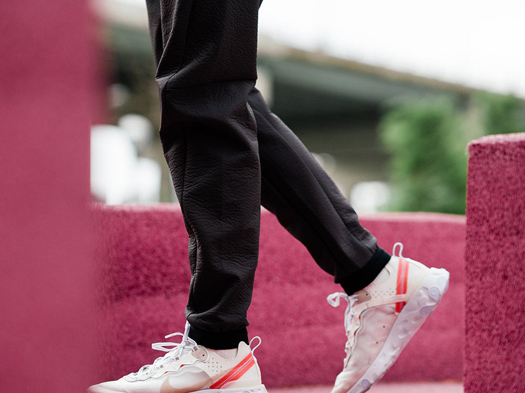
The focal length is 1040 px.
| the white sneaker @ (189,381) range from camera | 171.3 centimetres |
